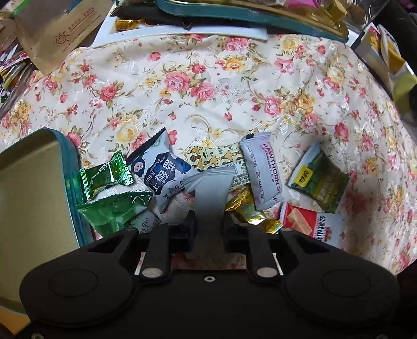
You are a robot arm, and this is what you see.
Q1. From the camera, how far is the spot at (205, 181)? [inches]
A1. Approximately 5.7in.

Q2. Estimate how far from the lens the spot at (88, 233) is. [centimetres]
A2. The camera is 15.0cm from the spot at (88, 233).

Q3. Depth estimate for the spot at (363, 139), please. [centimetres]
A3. The depth is 19.6cm.

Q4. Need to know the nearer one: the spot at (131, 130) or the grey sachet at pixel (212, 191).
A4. The closer one is the grey sachet at pixel (212, 191).

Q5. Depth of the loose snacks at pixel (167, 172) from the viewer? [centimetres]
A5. About 15.3cm from the camera.

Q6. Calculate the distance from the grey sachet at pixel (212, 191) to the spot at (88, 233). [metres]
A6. 0.124m or so.

